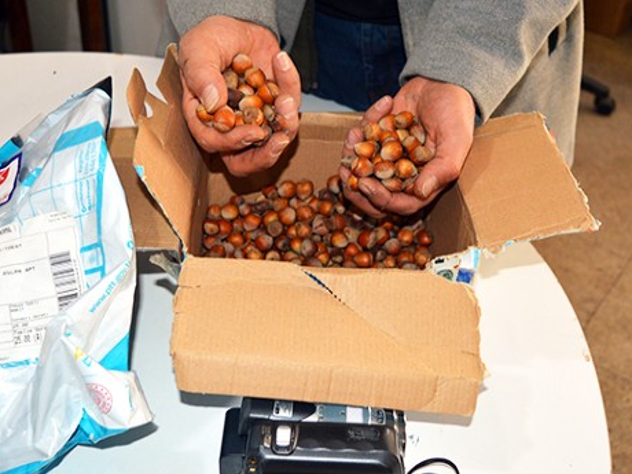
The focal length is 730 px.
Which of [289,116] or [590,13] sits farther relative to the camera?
[590,13]

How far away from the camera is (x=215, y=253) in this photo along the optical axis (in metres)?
1.00

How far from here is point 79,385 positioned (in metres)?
0.68

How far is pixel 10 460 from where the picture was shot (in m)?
0.70

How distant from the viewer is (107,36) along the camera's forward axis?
7.47 ft

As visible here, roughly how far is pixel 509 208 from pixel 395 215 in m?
0.24

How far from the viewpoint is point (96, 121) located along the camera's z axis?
0.79 meters

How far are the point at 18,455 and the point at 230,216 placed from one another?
0.44 metres

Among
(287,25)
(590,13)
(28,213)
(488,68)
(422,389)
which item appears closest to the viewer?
(422,389)

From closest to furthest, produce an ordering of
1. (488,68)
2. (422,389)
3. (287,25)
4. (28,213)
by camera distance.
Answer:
(422,389)
(28,213)
(488,68)
(287,25)

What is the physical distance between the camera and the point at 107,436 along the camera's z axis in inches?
27.8

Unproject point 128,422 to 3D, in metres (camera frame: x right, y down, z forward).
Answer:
(-0.17, 0.17, 0.68)

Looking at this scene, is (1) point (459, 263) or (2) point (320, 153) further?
(2) point (320, 153)

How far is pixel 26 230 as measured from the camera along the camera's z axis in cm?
73

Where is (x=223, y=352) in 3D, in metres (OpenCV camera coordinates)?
(-0.08, 0.10, 0.64)

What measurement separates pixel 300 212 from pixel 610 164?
171 cm

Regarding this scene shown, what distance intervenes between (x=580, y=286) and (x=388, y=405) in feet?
4.90

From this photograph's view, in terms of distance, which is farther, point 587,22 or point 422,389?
point 587,22

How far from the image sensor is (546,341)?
905mm

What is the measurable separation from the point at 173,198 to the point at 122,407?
230mm

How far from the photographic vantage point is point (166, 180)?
0.79 m

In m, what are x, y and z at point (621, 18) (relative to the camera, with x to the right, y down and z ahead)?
(1.25, -0.89, 3.00)

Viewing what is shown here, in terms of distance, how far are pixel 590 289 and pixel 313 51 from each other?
117cm
